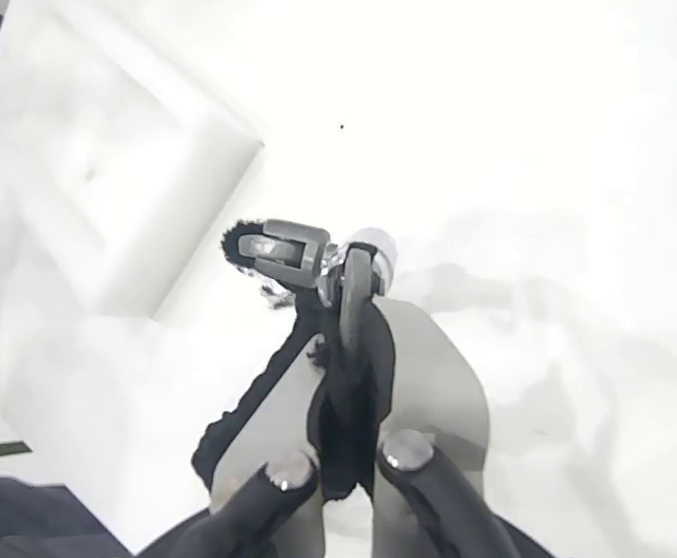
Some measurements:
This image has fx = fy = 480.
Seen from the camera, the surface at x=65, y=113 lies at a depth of forty-three centimetres.
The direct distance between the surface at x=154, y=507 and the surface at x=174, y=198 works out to twenty-three centimetres.
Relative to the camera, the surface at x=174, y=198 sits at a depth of thirty-one centimetres.
